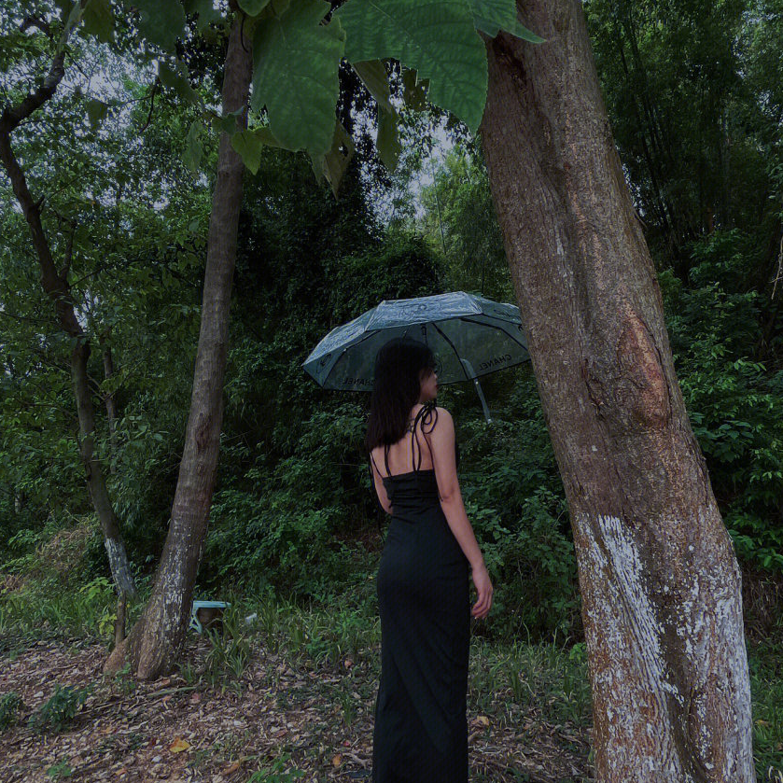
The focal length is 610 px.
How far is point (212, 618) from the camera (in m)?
4.38
